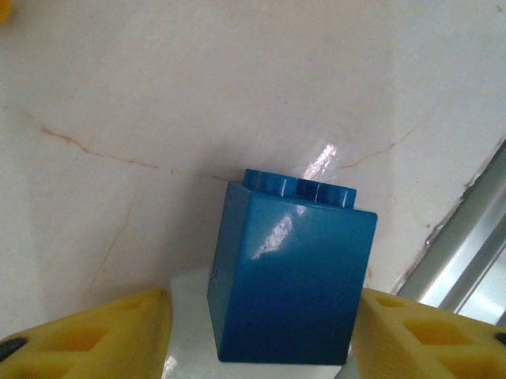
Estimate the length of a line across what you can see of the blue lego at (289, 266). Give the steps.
Real size ≈ 4.5 cm
Opposite edges: (271, 362), (306, 180)
Apparent size = sqrt((306 - 271)^2 + (362 - 180)^2) = 185 px
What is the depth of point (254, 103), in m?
0.094
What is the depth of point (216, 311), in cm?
7.8
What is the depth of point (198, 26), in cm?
8.8
